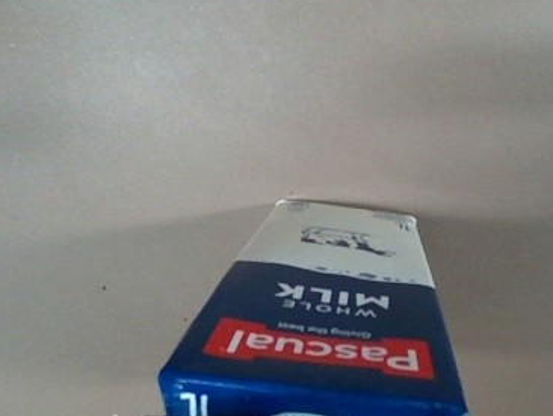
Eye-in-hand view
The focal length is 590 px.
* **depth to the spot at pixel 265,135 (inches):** 12.1
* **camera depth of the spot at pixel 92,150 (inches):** 12.7
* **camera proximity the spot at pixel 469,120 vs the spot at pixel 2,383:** spot at pixel 469,120
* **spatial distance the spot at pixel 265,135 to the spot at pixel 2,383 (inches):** 8.6
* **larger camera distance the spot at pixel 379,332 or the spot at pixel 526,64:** spot at pixel 526,64
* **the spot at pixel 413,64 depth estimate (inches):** 11.4
